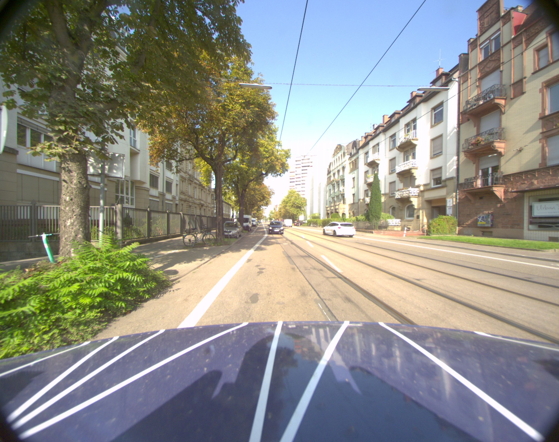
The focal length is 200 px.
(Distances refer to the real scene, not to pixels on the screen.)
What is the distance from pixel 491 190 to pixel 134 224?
2553 cm

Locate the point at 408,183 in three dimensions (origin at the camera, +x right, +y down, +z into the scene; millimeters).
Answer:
(16771, -5253, 25739)

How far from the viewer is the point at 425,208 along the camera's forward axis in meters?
23.0

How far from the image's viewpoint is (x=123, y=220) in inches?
391

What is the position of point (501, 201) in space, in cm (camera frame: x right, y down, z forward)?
(1771, -170, 1571)

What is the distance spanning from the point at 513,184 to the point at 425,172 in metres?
8.65

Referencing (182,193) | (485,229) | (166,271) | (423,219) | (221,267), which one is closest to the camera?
(166,271)

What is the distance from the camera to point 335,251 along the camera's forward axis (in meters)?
10.2

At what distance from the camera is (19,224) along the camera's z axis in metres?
9.15

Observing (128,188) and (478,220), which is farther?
(128,188)

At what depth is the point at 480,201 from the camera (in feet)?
56.8

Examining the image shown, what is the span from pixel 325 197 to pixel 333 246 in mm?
54679

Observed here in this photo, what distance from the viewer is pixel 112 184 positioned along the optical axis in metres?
5.04

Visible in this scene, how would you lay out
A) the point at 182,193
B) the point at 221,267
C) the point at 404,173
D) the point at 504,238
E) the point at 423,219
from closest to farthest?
the point at 221,267 < the point at 504,238 < the point at 423,219 < the point at 404,173 < the point at 182,193

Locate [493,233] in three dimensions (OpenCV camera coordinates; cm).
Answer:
(1762, 84, 1625)

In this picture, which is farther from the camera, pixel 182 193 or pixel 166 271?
pixel 182 193

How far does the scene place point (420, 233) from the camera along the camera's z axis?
75.4 ft

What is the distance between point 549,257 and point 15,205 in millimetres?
26319

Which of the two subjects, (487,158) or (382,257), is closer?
(382,257)

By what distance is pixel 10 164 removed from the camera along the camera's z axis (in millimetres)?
9976

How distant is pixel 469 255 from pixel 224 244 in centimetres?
1330

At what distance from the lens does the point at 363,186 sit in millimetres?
37715

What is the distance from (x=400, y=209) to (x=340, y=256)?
2301 cm
